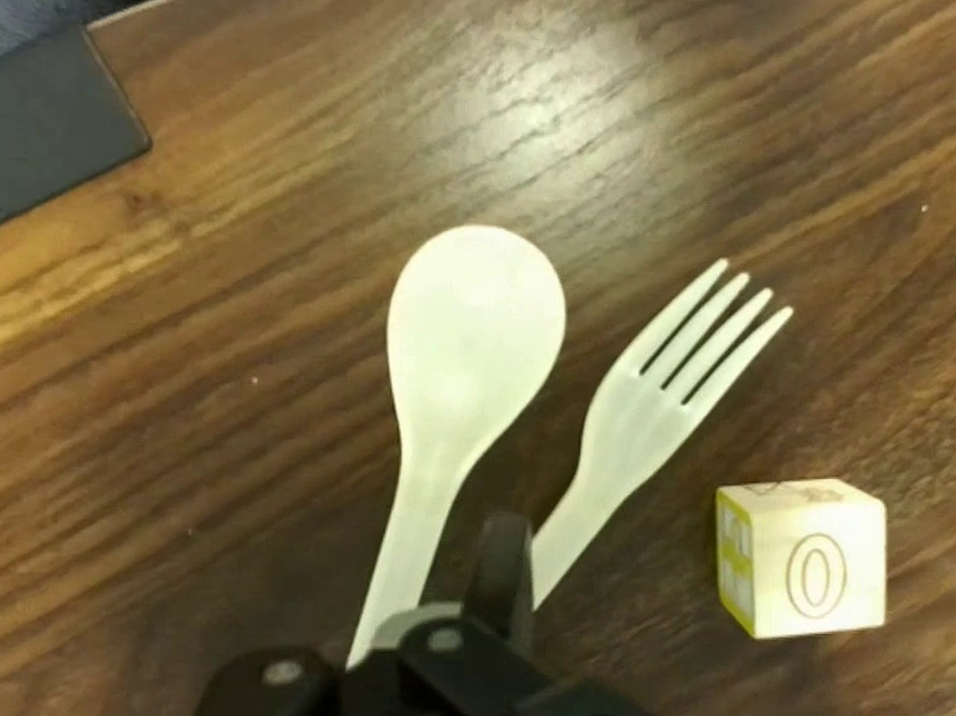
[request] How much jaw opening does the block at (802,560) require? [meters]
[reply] approximately 0.040 meters
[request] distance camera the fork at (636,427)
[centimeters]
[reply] approximately 21.2 centimeters
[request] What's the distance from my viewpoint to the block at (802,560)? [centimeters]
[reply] approximately 20.1 centimeters
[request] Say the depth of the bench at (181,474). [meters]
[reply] approximately 0.203 meters
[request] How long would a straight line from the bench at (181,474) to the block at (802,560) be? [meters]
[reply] approximately 0.139 meters
